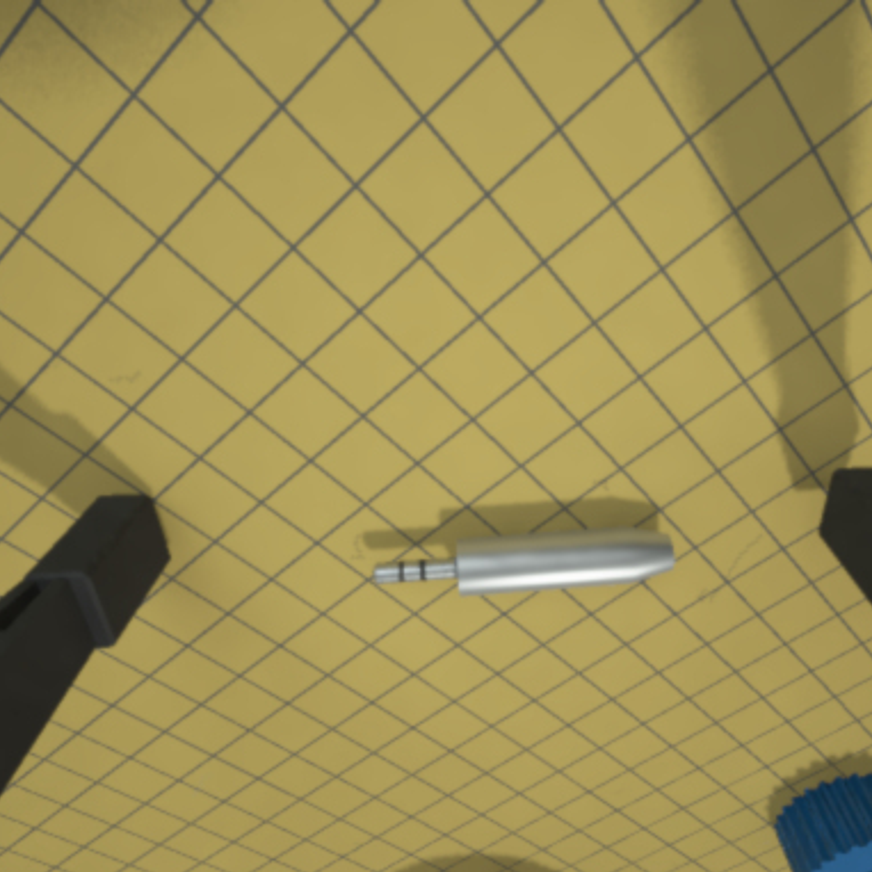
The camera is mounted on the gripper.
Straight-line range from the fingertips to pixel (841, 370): 0.058m.
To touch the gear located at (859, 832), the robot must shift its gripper 0.082m right, 0.089m down and 0.000m forward.
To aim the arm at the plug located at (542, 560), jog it 0.007m right and 0.006m down.
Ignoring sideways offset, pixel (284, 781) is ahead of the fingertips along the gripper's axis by 0.006m.
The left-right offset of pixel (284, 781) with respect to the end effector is 0.046m left.
